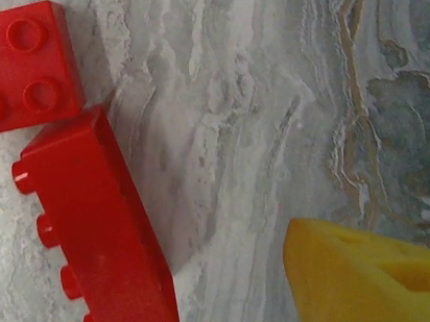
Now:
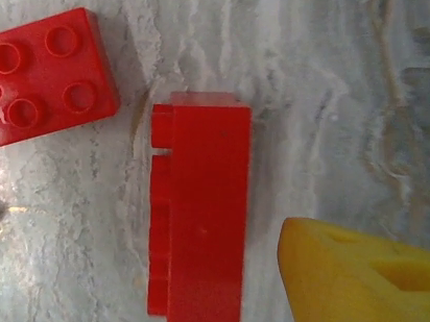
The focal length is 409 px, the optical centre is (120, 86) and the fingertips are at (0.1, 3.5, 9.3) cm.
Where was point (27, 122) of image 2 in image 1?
out of view
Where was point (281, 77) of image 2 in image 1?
[250, 82]
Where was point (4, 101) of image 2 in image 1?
out of view
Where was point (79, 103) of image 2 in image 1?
[41, 102]
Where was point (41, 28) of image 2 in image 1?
[3, 20]
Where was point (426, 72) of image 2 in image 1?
[389, 84]
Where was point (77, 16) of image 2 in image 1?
[43, 9]
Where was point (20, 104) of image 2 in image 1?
out of view
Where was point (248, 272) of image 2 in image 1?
[207, 274]
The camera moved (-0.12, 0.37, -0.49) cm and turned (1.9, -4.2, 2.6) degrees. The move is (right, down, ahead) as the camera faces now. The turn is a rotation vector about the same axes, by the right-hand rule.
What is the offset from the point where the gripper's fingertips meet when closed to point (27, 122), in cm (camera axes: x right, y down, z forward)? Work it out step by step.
In image 1: out of view, so can't triangulate
Estimated depth ~ 11.6 cm
Right of the camera = (x - centre x) * depth / focal length = (27 - 120) * 11.6 / 409 = -2.6 cm
Down from the camera = (y - centre y) * depth / focal length = (122 - 86) * 11.6 / 409 = 1.0 cm
From the fingertips = (right, down, depth) - fingertips = (-2.6, 1.0, 11.6) - (0.1, 3.5, 9.3) = (-2.7, -2.5, 2.3) cm
Would closing now pinch that exact spot? no
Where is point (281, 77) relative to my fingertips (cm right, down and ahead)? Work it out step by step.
In image 1: (250, 82)
Lens distortion: small
With the camera's turn undone = (250, 82) rotated by (-1.9, 4.2, -2.6) degrees = (284, 89)
Disparity in y = 89 - 77 = 12 px
Pixels from centre = 89 - 86 = 3 px
Depth = (focal length * move down - pixels from centre * move ahead) / disparity = (409 * 0.37 - 3 * (-0.49)) / 12 = (151.33 - (-1.47)) / 12 = 152.8 / 12 = 12.7 cm
Right of the camera = (x - centre x) * depth / focal length = (281 - 120) * 12.7 / 409 = 5.0 cm
Down from the camera = (y - centre y) * depth / focal length = (77 - 86) * 12.7 / 409 = -0.3 cm
From the fingertips = (right, down, depth) - fingertips = (5.0, -0.3, 12.7) - (0.1, 3.5, 9.3) = (4.9, -3.8, 3.4) cm
Would closing now pinch that exact spot? no
